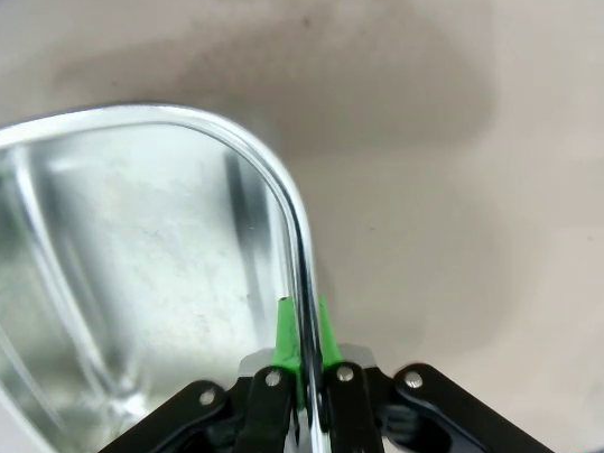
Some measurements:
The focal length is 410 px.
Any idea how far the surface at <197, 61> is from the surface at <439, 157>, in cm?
roughly 12.1 cm

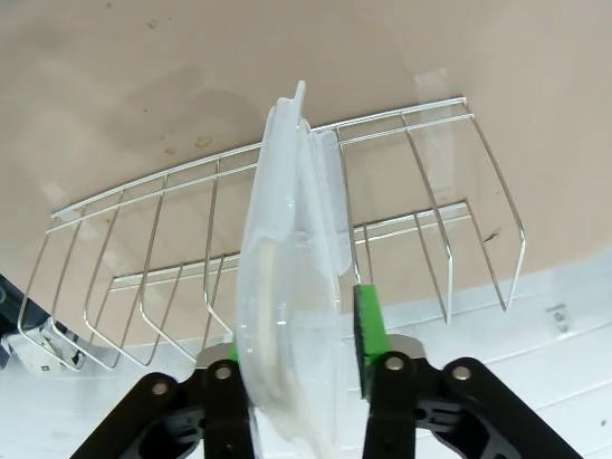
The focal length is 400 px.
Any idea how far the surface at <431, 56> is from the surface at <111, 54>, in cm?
roughly 17.0 cm

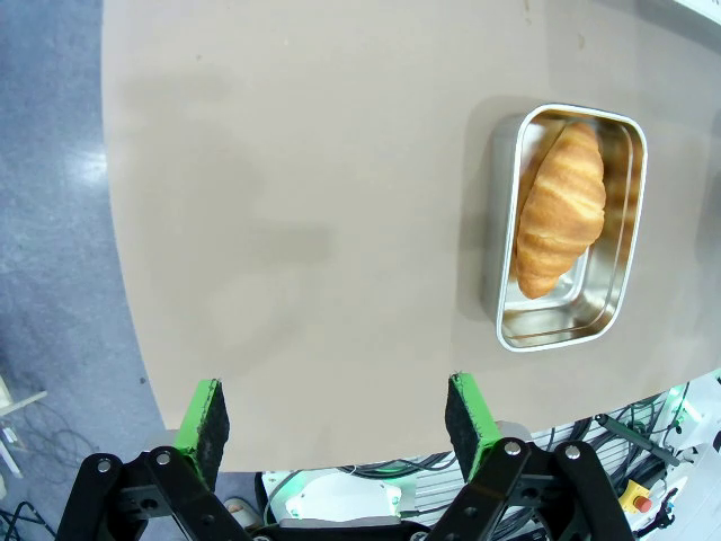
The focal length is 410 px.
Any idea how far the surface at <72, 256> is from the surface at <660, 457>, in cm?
roughly 180.2 cm

